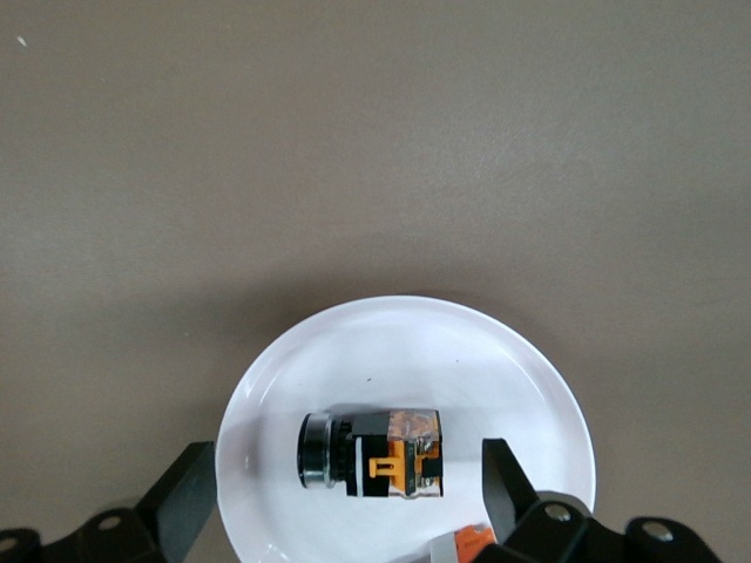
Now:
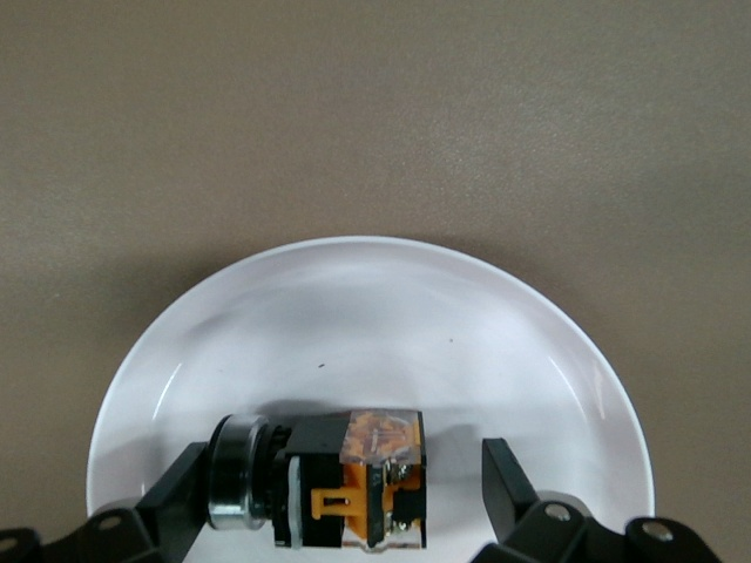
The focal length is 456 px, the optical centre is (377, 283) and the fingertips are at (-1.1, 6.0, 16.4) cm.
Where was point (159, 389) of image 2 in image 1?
[259, 398]
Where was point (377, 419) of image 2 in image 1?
[408, 415]
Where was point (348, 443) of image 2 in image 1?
[391, 429]
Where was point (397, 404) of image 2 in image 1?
[421, 405]
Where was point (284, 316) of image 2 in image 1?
[342, 346]
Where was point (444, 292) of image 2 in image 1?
[452, 329]
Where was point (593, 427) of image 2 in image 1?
[556, 420]
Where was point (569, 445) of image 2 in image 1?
[541, 432]
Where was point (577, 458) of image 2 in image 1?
[547, 441]
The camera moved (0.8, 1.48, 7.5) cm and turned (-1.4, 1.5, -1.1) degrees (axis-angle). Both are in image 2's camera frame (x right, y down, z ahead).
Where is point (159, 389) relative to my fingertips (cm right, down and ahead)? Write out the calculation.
Match in image 1: (259, 398)
Lens distortion: small
Corrected for the turn = (259, 398) rotated by (1.4, -1.5, 1.1) degrees = (245, 385)
Shift in x = 245 - 159 = 86 px
Pixels from centre = 245 - 377 = -132 px
Depth = (focal length * move right - pixels from centre * move ahead) / shift = (456 * 0.8 - (-132) * 7.5) / 86 = (364.8 - (-990)) / 86 = 1354.8 / 86 = 15.8 cm
Right of the camera = (x - centre x) * depth / focal length = (159 - 377) * 15.8 / 456 = -7.6 cm
Down from the camera = (y - centre y) * depth / focal length = (389 - 283) * 15.8 / 456 = 3.7 cm
From the fingertips = (right, down, depth) - fingertips = (-7.6, 3.7, 15.8) - (-1.1, 6.0, 16.4) = (-6.5, -2.3, -0.6) cm
If I closed now, would that point be between the fingertips? no
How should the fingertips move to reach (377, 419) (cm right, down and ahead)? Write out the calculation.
Match in image 1: (408, 415)
Lens distortion: small
Corrected for the turn = (408, 415) rotated by (1.4, -1.5, 1.1) degrees = (393, 403)
Shift in x = 393 - 377 = 16 px
Pixels from centre = 393 - 377 = 16 px
Depth = (focal length * move right - pixels from centre * move ahead) / shift = (456 * 0.8 - 16 * 7.5) / 16 = (364.8 - 120) / 16 = 244.8 / 16 = 15.3 cm
Right of the camera = (x - centre x) * depth / focal length = (377 - 377) * 15.3 / 456 = 0.0 cm
Down from the camera = (y - centre y) * depth / focal length = (419 - 283) * 15.3 / 456 = 4.6 cm
From the fingertips = (right, down, depth) - fingertips = (0.0, 4.6, 15.3) - (-1.1, 6.0, 16.4) = (1.1, -1.4, -1.1) cm
If I closed now, would that point be between the fingertips? maybe
